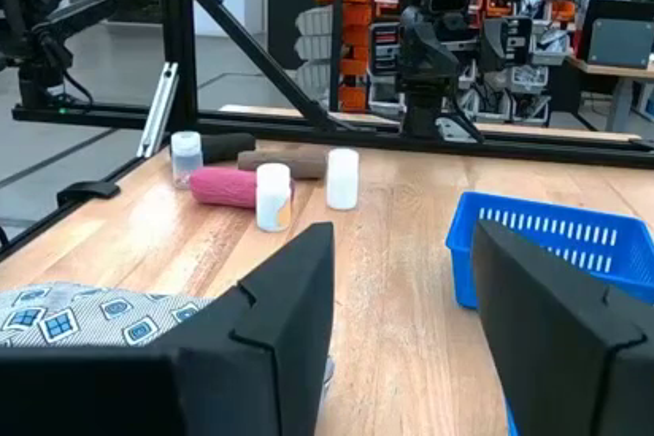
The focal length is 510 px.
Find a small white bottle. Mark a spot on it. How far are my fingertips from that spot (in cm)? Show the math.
Where the fingertips would meet: at (405, 240), depth ≈ 10.9 cm
Small white bottle: at (273, 191), depth ≈ 49.2 cm
Forward = object depth − fingertip depth = 49.2 − 10.9 = 38.3 cm
Right of the fingertips ≈ -8.9 cm
Down from the fingertips ≈ 1.7 cm
Total distance = √(forward² + right² + down²) = √(38.3² + (-8.9)² + 1.7²) = 39.4 cm
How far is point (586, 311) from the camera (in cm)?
6.6
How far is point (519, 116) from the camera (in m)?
2.38
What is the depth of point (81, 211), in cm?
53.3
